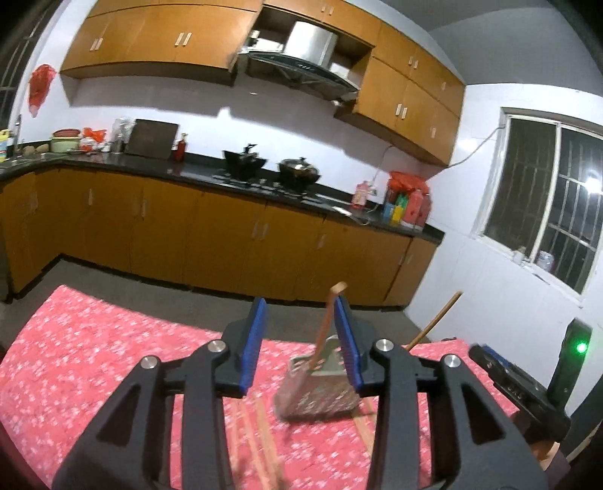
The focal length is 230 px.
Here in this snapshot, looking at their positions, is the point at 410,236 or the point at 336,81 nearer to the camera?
the point at 336,81

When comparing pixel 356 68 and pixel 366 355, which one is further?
pixel 356 68

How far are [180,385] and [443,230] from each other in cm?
221.1

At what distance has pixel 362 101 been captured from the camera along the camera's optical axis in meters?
1.406

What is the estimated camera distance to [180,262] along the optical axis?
1.332 metres

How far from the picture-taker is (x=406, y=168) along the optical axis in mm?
2108

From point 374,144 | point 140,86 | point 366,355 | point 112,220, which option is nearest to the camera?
point 366,355

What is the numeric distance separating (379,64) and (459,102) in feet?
3.291

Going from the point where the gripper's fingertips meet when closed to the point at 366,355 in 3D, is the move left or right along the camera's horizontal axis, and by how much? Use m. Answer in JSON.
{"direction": "right", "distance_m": 0.025}

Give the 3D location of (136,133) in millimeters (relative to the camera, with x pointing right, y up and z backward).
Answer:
(-1291, 881, -1324)

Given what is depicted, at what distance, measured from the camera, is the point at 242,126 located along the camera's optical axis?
1.609 metres

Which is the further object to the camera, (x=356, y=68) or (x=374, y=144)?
(x=374, y=144)

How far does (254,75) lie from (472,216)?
209.9cm

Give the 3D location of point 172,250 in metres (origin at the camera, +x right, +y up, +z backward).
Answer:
(-0.798, -0.028, -1.287)

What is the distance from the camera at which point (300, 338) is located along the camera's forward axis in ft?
4.558

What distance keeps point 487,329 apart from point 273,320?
1.591m

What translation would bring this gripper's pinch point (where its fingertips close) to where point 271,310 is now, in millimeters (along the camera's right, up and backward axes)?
(-206, -415, -1441)

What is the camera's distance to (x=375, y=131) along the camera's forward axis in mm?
1746

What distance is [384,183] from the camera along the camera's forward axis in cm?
211.1

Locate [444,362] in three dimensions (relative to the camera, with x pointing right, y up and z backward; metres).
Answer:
(0.053, -0.043, -0.065)

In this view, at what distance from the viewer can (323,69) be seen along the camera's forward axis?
117.5 cm

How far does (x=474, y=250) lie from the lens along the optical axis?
58.27 inches

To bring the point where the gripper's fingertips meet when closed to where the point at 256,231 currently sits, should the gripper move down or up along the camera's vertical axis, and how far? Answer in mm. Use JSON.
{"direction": "up", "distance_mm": 124}

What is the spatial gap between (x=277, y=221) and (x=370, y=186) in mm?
1086

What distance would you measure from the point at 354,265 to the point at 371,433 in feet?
4.680

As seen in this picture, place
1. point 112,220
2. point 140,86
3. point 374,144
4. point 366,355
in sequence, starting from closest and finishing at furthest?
point 366,355, point 112,220, point 140,86, point 374,144

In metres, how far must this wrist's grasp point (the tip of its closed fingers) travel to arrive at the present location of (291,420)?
0.280
